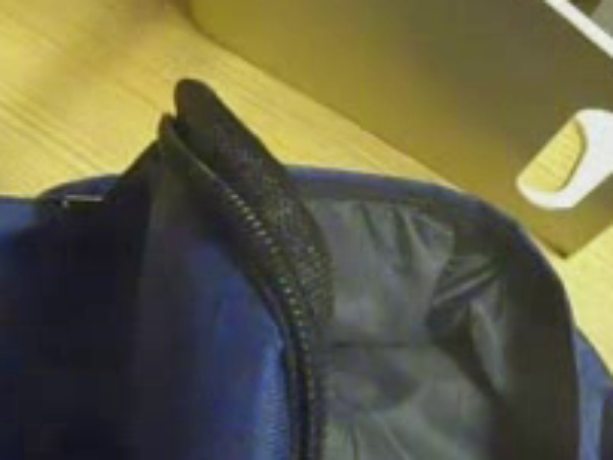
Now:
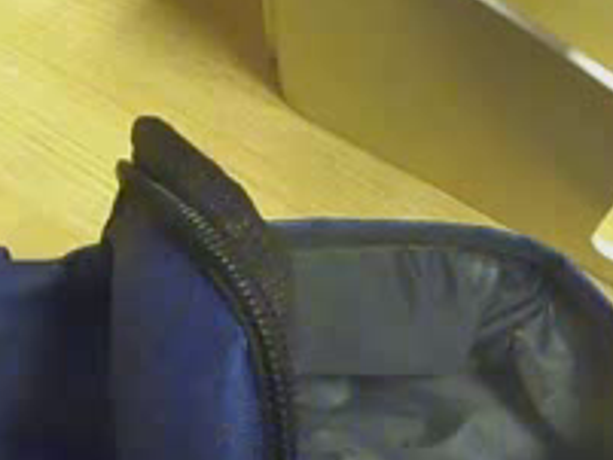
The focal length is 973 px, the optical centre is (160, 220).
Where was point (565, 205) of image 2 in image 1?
[491, 146]
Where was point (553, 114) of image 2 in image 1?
[496, 47]
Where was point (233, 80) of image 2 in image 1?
[140, 2]
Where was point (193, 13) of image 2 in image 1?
out of view
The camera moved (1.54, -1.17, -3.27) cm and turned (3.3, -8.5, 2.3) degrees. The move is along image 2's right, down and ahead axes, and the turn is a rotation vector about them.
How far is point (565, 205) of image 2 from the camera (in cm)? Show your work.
Match in image 1: (491, 146)
Lens distortion: too large to triangulate
Estimated depth ≈ 39.3 cm
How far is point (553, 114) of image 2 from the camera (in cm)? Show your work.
Match in image 1: (496, 47)
Lens distortion: too large to triangulate
Estimated depth ≈ 34.0 cm
